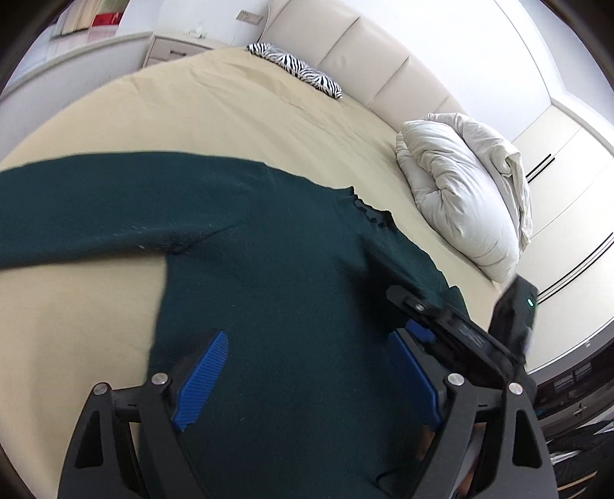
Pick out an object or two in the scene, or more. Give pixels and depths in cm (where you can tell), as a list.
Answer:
- zebra-striped pillow (295, 69): 91.6 cm
- beige bedsheet (238, 114): 35.3 cm
- cream padded headboard (368, 57)
- bundled white duvet (464, 188): 52.2 cm
- dark green knitted long-sleeved sweater (276, 276): 20.7 cm

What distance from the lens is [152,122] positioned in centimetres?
22.5

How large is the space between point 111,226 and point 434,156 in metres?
0.810

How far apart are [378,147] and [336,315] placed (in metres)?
0.852

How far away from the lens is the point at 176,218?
17.3 cm

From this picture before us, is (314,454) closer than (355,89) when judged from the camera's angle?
Yes

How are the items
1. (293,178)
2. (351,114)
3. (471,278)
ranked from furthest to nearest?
1. (351,114)
2. (471,278)
3. (293,178)

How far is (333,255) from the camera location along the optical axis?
26.7cm

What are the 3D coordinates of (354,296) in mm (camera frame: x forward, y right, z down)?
(251, 51, 35)

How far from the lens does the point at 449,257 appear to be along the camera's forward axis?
1.871ft

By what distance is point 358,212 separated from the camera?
0.371 m

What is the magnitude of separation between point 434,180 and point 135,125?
83.2cm

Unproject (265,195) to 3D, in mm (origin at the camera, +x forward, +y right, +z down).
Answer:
(255, -47, -78)

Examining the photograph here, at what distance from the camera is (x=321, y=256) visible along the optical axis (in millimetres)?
253

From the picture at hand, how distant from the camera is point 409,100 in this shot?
4.178 ft

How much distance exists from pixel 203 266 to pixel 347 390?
0.161 m

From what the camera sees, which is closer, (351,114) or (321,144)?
(321,144)

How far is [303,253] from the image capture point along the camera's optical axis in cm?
24.1
